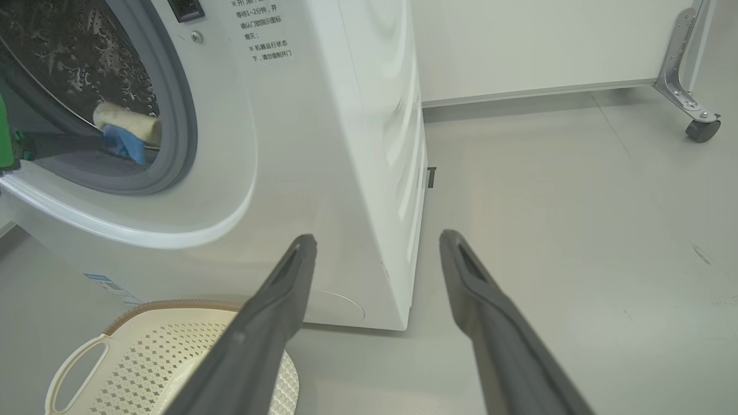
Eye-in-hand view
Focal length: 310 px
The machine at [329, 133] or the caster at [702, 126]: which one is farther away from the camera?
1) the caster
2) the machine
1) the caster
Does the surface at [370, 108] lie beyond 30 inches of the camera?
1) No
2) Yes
1) No
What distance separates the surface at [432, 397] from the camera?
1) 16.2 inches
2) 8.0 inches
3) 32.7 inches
1) 16.2 inches
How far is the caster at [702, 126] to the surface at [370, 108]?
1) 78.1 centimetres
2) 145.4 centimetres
1) 78.1 centimetres
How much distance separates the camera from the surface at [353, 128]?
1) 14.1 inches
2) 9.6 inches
2) 9.6 inches
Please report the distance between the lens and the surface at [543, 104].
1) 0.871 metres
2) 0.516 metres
1) 0.871 metres
